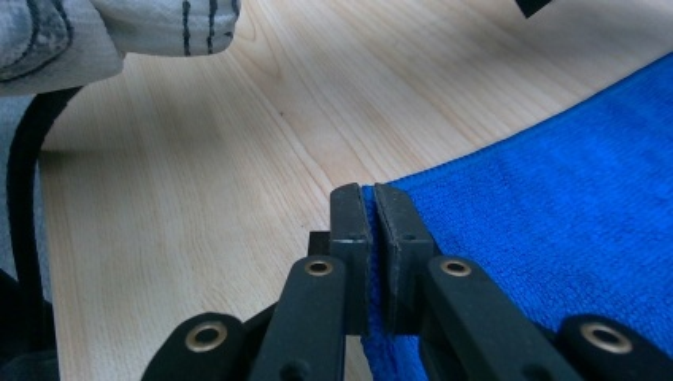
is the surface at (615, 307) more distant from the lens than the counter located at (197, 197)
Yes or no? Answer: No
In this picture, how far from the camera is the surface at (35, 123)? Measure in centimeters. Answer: About 16 cm from the camera.
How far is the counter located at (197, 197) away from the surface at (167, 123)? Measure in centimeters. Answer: My estimate is 5 cm.
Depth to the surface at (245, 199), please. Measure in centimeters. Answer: The surface at (245, 199) sits about 15 cm away.
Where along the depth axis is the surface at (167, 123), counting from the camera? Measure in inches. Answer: The camera is 7 in from the surface at (167, 123).
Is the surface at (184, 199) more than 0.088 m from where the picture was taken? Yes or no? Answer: Yes
